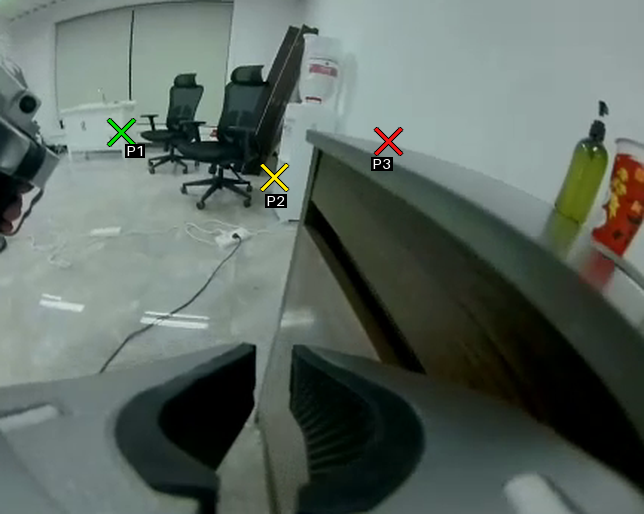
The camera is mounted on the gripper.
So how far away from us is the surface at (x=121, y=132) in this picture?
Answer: 2.12 m, roughly.
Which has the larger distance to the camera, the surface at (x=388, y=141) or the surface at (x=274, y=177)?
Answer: The surface at (x=274, y=177) is more distant.
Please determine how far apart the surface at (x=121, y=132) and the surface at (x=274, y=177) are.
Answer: ~2.47 m
